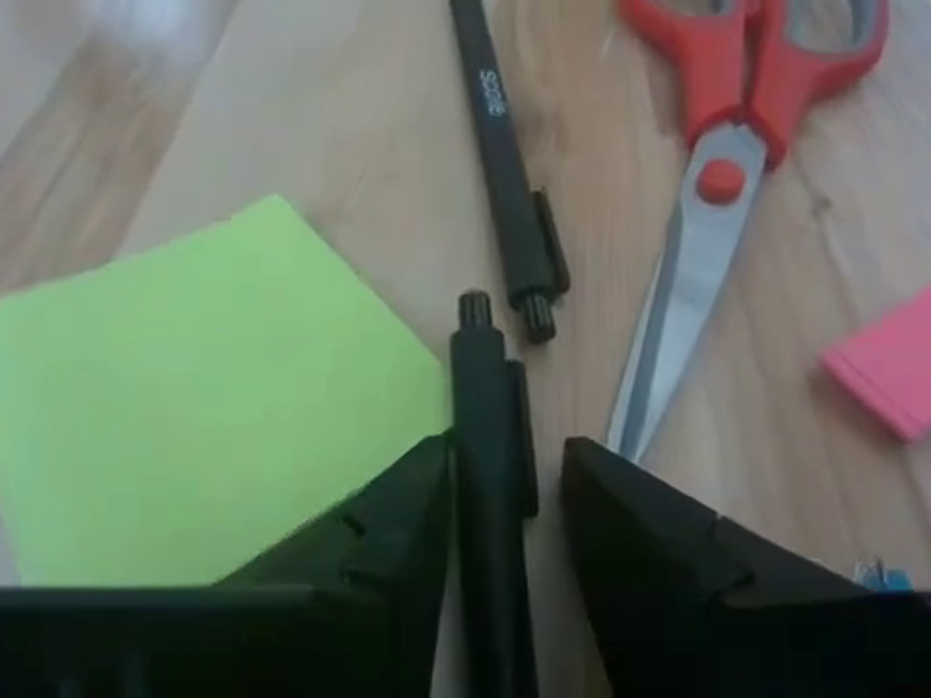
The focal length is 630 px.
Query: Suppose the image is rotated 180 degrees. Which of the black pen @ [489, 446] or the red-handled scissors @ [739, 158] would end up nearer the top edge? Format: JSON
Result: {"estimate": "the black pen"}
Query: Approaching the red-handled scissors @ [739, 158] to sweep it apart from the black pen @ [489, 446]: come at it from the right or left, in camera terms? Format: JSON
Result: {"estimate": "left"}
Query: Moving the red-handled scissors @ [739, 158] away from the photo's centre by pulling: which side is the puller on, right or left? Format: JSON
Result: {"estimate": "right"}
